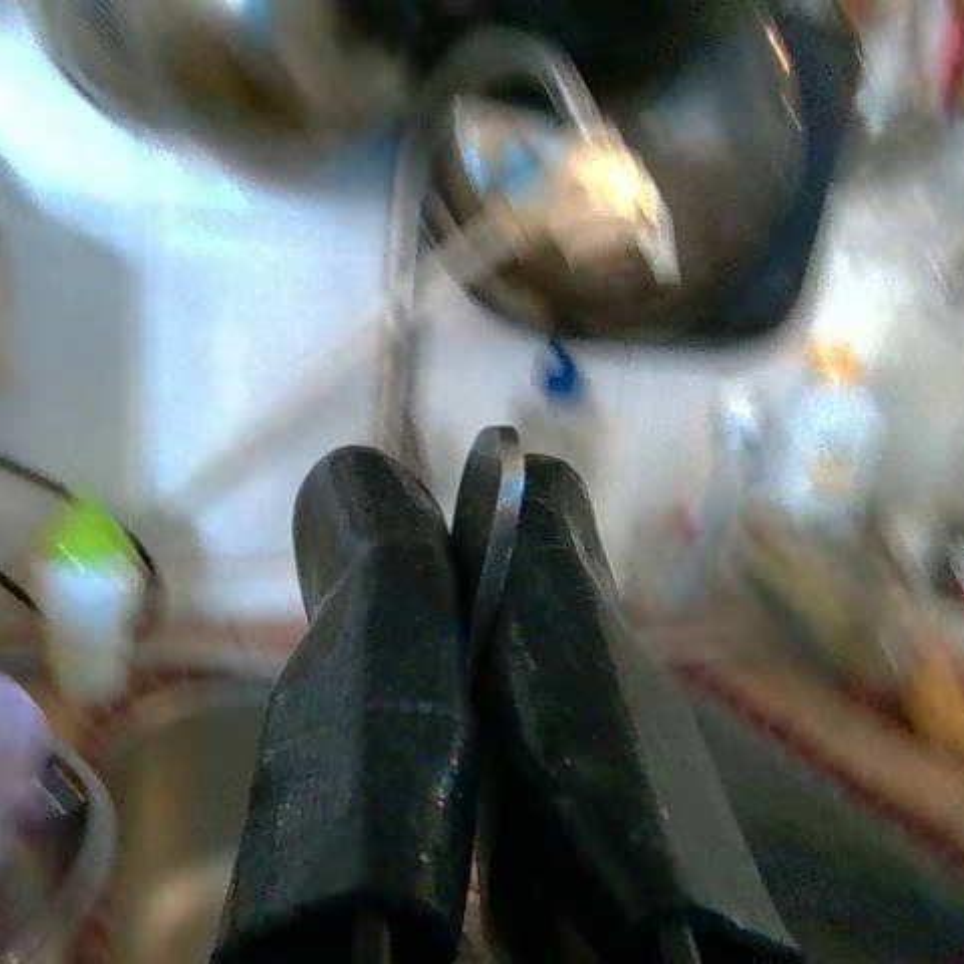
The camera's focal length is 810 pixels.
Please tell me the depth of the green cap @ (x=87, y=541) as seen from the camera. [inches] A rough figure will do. It's about 17 in away.
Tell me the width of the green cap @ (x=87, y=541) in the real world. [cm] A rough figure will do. Around 4 cm, I'd say.
